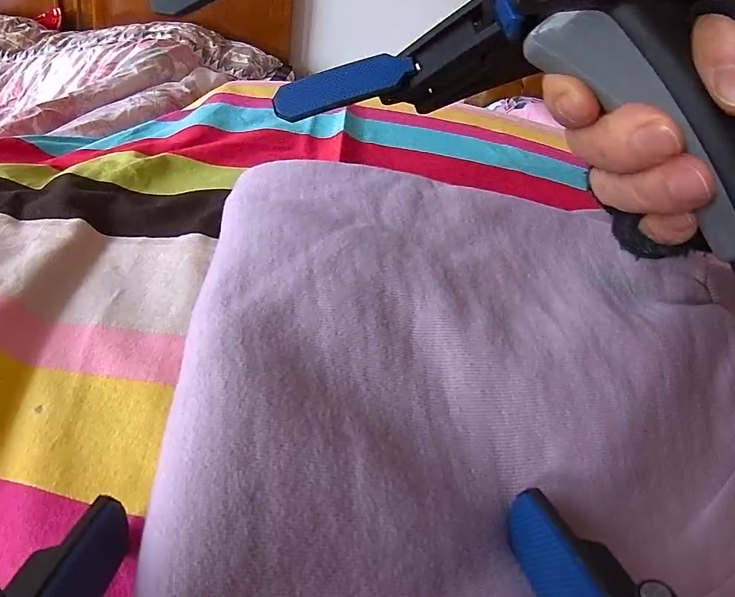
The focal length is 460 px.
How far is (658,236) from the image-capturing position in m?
0.147

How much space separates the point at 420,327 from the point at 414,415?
30 millimetres

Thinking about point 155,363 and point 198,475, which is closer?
point 198,475

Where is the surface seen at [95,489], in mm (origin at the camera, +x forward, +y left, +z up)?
(107, 79, -53)

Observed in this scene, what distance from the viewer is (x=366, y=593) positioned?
82 mm

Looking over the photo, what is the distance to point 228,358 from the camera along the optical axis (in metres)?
0.115

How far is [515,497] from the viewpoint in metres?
0.107

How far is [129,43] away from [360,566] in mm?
1378

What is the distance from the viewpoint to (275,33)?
131.5 cm

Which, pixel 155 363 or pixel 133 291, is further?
pixel 133 291

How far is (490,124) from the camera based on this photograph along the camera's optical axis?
45.3 centimetres

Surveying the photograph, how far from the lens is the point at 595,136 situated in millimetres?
134

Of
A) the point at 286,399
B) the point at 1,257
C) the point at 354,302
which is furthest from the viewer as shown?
the point at 1,257

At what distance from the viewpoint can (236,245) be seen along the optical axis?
0.153 meters

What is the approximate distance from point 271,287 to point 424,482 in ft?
0.238

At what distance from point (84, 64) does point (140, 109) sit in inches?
16.46

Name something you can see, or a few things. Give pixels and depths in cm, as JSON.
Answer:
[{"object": "pants", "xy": [433, 391], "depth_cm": 12.3}, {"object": "crumpled floral quilt", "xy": [62, 72], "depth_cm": 93.4}]

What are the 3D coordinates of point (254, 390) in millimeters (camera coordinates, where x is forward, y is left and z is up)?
(109, 28, -22)
